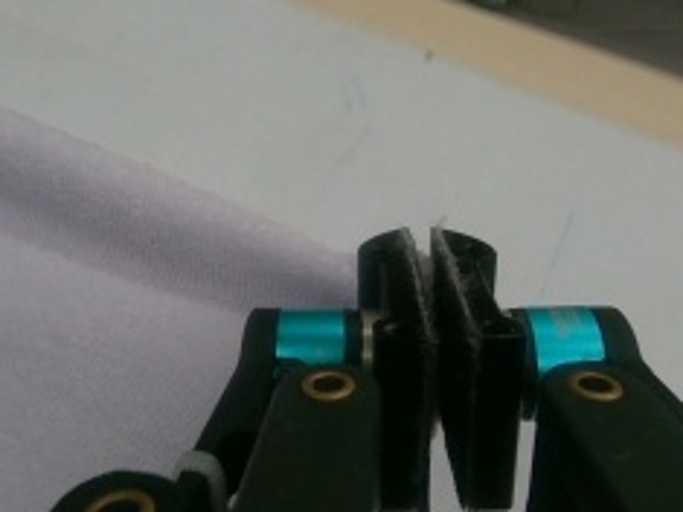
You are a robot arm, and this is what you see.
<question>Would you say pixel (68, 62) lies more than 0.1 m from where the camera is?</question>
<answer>yes</answer>
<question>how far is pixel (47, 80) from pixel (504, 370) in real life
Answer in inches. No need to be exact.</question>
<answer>8 in</answer>
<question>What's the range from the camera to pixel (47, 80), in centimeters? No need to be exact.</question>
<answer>22 cm</answer>
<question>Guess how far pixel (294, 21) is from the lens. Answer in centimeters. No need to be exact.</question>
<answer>25 cm</answer>
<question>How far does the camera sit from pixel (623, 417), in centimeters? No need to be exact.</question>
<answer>6 cm</answer>
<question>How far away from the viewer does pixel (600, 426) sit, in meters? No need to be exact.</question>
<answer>0.06 m</answer>
